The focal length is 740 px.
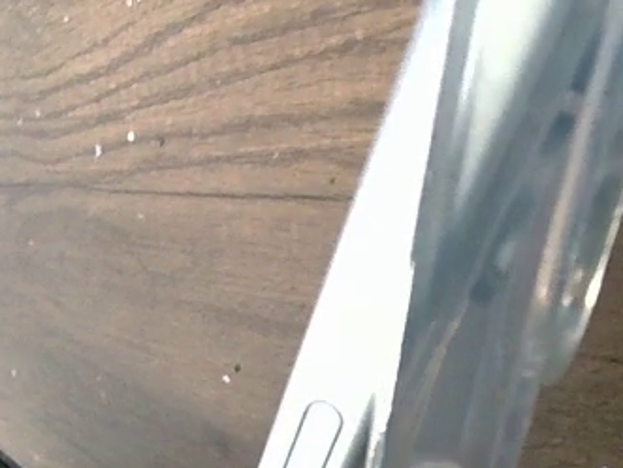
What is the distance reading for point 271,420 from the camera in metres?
0.241

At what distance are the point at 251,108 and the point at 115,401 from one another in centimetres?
18.0

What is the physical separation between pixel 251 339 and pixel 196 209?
0.166 ft

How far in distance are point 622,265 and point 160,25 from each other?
7.41 inches

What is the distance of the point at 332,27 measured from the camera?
0.196 metres

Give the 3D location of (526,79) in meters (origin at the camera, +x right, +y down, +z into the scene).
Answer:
(0.018, -0.013, 0.063)

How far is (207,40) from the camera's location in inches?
9.65

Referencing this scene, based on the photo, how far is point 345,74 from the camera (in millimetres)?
193

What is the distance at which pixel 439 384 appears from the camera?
58 mm

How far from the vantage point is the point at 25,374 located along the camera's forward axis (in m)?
0.454

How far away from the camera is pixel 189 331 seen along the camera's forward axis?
279 millimetres

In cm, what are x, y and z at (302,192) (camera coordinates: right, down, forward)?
(-0.2, -1.1, 21.4)

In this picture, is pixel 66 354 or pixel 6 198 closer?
pixel 66 354

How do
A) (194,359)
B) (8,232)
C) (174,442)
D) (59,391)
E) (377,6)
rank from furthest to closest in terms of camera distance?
(8,232), (59,391), (174,442), (194,359), (377,6)

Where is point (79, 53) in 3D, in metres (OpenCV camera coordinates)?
(-0.094, -0.073, 0.326)

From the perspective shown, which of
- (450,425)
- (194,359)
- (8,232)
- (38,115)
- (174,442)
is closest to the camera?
(450,425)

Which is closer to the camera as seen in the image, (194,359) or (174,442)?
(194,359)

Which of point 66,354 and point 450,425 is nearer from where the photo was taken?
point 450,425

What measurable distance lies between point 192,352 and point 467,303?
22.9cm

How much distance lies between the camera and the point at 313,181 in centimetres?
20.9

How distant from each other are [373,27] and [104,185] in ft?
0.575

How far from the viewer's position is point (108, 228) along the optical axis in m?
0.326

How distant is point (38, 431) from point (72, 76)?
0.227m
